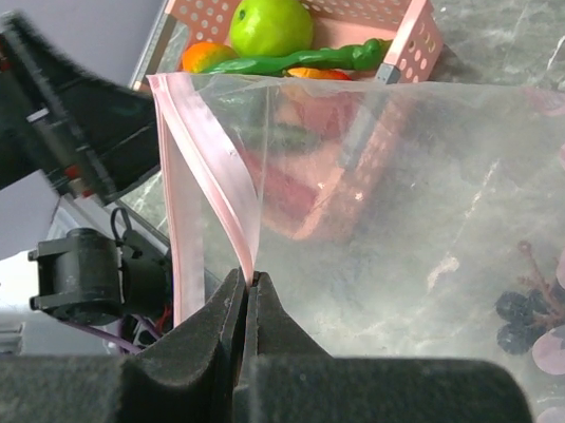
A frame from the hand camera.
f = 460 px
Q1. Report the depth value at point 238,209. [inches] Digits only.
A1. 5.3

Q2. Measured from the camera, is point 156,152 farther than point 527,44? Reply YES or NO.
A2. NO

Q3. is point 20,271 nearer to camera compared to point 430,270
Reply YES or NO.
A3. NO

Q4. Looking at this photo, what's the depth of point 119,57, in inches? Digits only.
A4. 27.4

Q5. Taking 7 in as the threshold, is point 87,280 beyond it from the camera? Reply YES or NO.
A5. YES

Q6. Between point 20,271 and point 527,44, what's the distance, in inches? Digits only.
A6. 18.6

